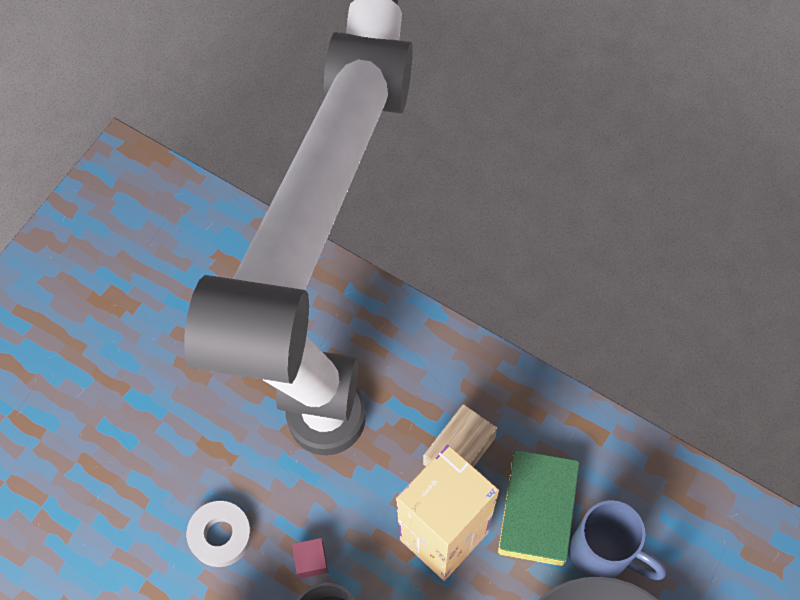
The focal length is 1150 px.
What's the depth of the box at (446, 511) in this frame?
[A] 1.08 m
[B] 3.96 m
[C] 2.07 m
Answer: A
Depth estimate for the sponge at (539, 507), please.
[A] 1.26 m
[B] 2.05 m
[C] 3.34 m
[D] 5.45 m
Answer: A
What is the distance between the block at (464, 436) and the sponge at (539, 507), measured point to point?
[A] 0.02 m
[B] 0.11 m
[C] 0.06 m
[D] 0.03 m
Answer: B
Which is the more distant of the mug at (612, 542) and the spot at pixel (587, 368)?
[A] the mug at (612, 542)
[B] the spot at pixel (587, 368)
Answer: B
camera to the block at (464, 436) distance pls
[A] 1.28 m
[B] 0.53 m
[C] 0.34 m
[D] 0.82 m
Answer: A
